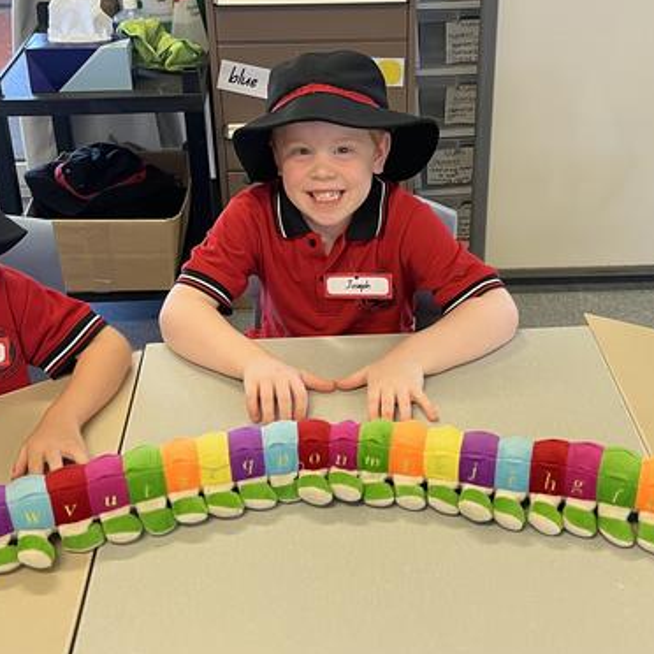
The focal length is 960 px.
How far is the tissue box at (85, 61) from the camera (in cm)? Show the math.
Endpoints: (26, 63), (133, 63)
Actual size ≈ 24.7 cm
Size in the image = 133 - 26 = 107 px
Distance from the camera = focal length * actual size / size in the image = 960 * 24.7 / 107 = 221.6 cm
